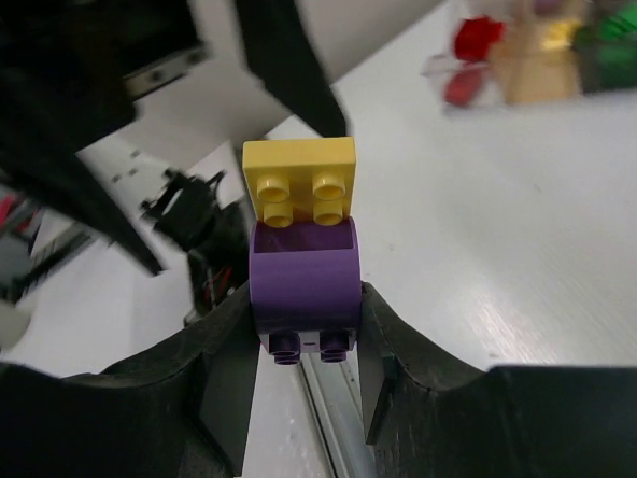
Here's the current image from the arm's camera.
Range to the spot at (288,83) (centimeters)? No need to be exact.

~18 centimeters

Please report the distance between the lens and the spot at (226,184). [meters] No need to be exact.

~0.73 meters

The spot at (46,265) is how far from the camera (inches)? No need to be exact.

~38 inches

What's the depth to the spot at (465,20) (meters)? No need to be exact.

~0.56 meters

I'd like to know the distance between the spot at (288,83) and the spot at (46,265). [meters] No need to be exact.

~0.99 meters

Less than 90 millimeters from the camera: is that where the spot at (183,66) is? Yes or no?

No

